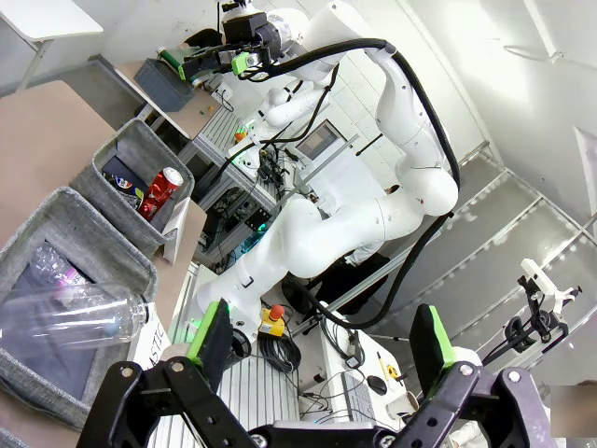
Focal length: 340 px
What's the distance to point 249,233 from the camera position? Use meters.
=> 2.041
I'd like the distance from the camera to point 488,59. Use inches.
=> 84.5
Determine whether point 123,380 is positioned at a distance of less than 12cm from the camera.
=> Yes
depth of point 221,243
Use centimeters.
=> 208.6
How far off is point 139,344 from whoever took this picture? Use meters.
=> 0.402
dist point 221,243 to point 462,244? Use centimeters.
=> 215.1
